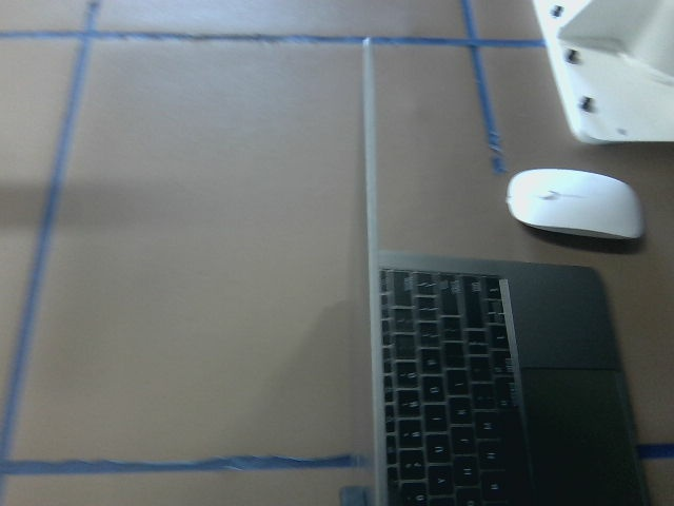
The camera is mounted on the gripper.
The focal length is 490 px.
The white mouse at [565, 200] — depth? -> 41.6 centimeters.
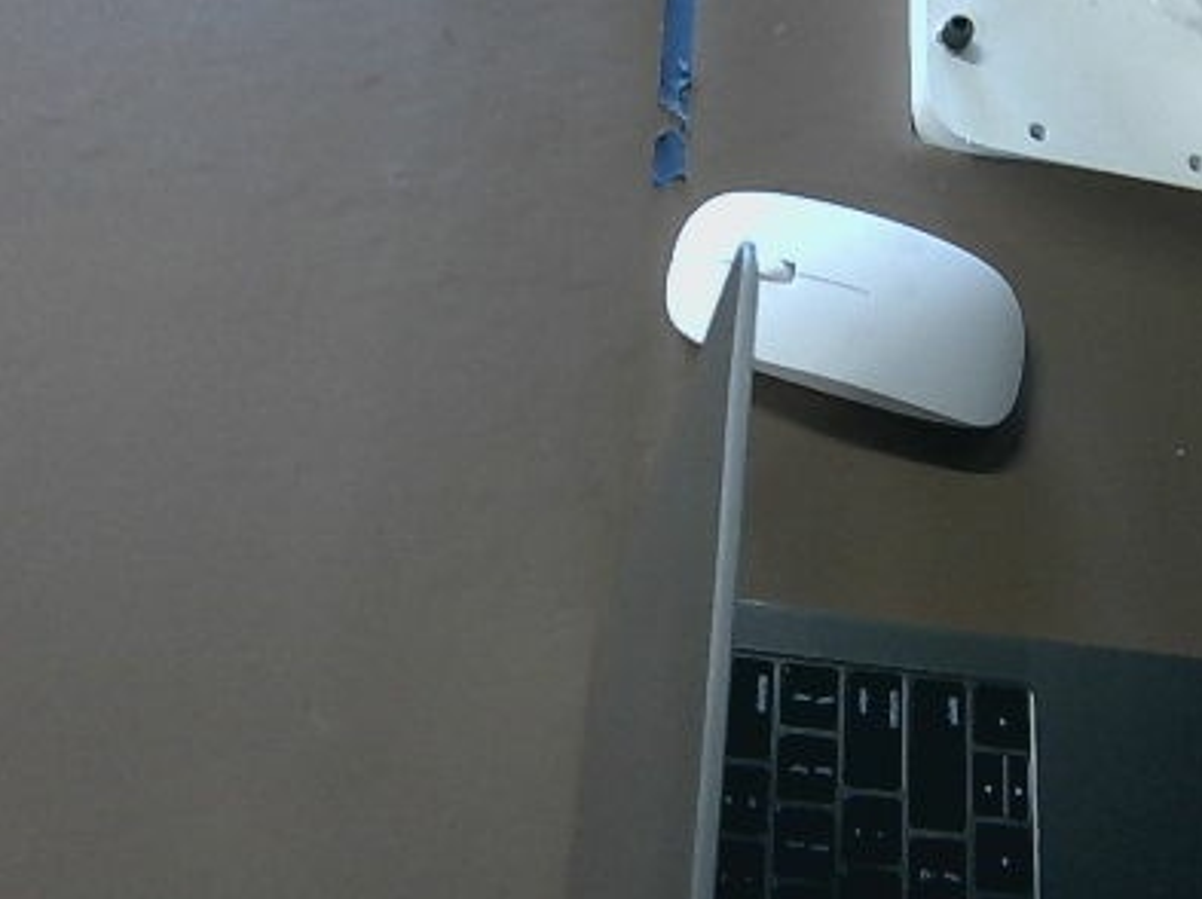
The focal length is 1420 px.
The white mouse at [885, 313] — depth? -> 39.4 centimeters.
